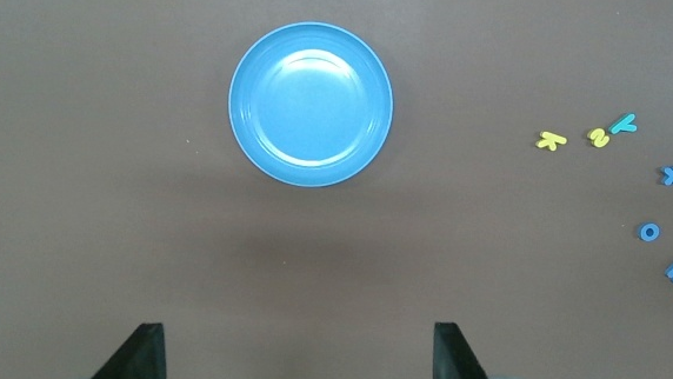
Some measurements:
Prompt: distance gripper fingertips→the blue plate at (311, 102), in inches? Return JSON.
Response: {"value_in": 16.6}

